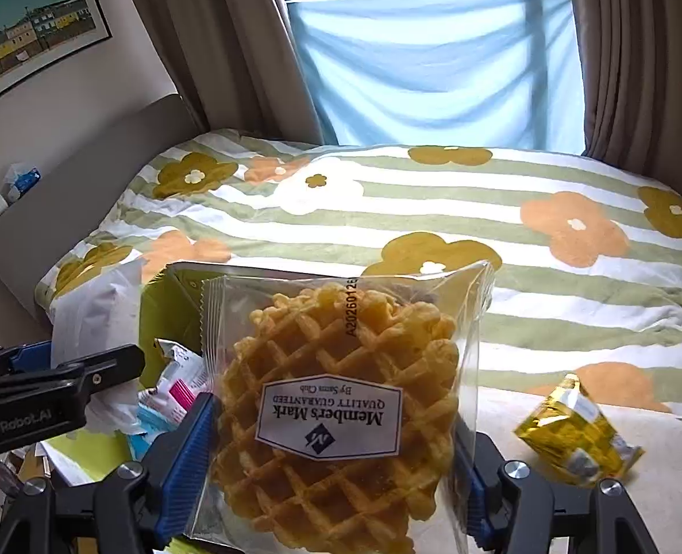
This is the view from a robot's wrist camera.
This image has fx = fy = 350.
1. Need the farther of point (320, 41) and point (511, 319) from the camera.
point (320, 41)
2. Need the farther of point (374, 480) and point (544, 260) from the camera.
point (544, 260)
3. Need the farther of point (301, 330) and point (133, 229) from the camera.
point (133, 229)
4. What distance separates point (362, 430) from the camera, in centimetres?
~8.4 cm
